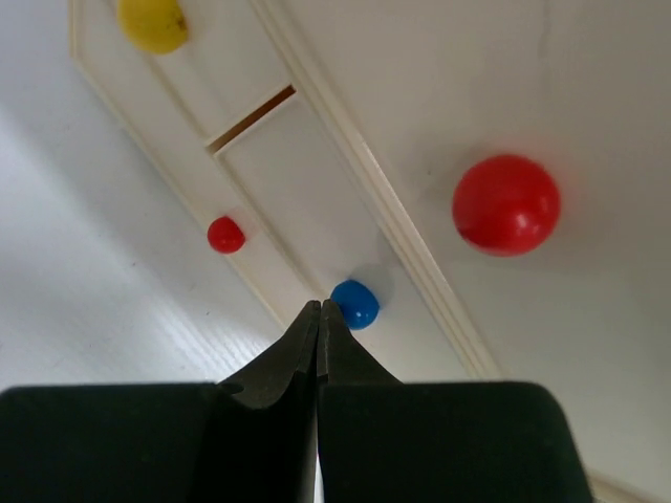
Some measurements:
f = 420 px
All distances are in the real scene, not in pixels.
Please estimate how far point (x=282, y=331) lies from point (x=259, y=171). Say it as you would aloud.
Fifteen centimetres
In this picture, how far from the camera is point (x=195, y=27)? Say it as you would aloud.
Eleven centimetres
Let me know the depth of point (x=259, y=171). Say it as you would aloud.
Fifteen centimetres
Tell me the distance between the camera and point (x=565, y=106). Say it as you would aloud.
Six centimetres
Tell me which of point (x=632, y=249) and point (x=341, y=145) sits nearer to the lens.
Point (x=632, y=249)
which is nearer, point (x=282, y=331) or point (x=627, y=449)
Point (x=627, y=449)
